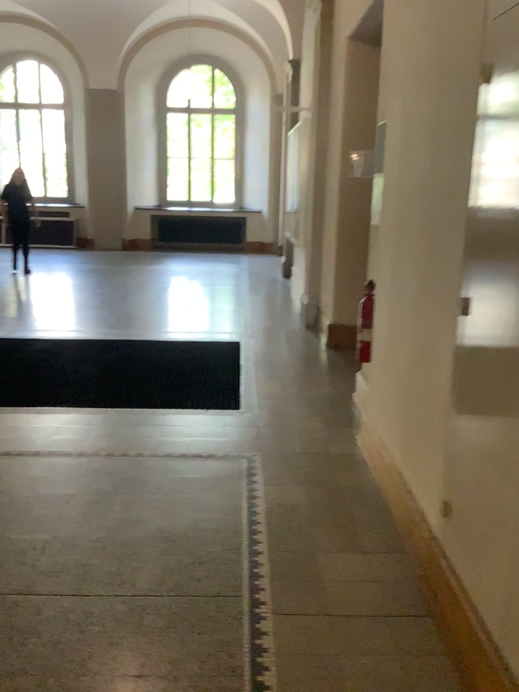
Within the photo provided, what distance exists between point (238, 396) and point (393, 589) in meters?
2.30

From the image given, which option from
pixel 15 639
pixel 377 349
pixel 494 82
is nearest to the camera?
pixel 494 82

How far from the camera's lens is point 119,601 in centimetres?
238

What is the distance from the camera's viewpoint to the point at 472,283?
6.18 ft

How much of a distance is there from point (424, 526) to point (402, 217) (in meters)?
1.26

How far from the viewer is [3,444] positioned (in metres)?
3.72

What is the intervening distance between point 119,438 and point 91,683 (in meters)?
1.97

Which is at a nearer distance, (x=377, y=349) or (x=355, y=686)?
(x=355, y=686)

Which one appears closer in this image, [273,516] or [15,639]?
[15,639]

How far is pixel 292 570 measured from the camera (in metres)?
2.62

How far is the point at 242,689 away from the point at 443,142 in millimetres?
1886

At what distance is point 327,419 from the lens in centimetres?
430

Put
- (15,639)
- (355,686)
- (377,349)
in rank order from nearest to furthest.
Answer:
(355,686)
(15,639)
(377,349)

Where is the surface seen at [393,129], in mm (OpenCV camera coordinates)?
(578, -933, 2886)

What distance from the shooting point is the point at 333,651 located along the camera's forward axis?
85.2 inches

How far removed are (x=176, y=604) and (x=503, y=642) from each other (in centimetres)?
113

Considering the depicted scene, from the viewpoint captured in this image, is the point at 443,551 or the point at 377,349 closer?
the point at 443,551

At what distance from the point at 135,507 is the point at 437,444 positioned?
4.71ft

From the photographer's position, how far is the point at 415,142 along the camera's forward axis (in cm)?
275

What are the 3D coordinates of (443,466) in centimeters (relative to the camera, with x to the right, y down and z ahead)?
(62, 41, 229)

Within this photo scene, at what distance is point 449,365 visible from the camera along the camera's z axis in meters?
2.18

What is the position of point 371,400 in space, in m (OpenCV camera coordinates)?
(0.56, 0.27, 3.38)

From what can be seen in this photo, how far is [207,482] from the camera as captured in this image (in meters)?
3.36
